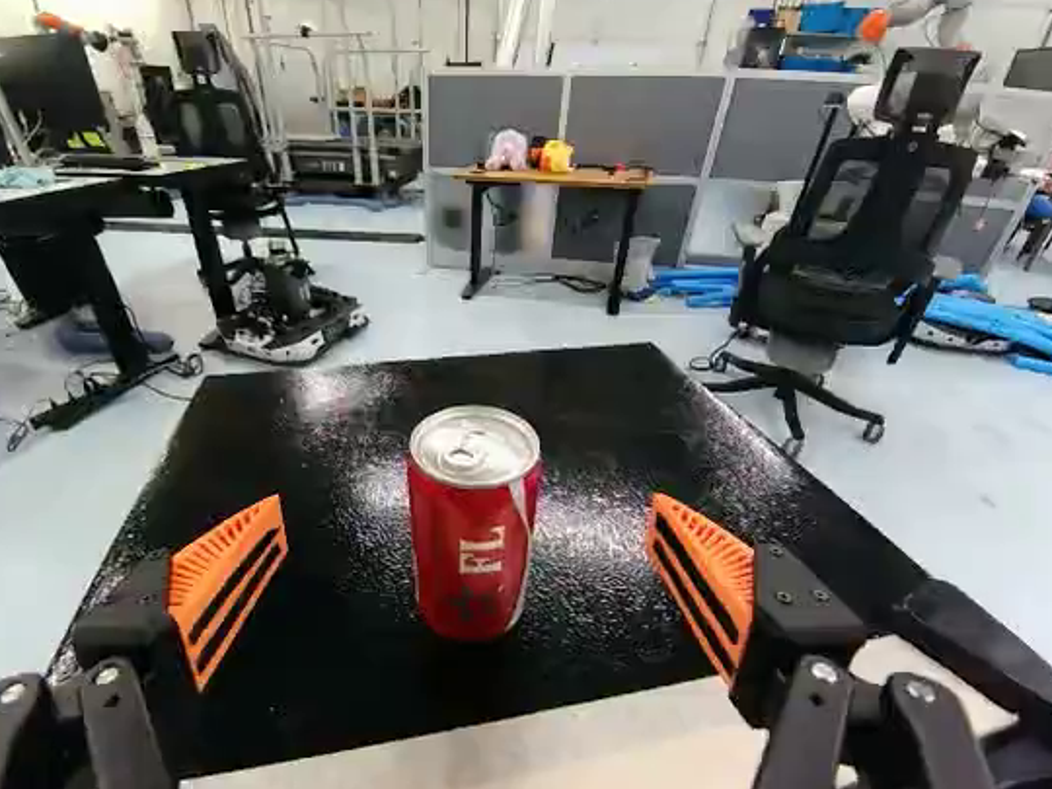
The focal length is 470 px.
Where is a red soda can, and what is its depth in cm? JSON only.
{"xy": [478, 554], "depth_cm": 19.5}
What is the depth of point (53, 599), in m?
1.116
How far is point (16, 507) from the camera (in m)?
1.367
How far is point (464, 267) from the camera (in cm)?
334.3
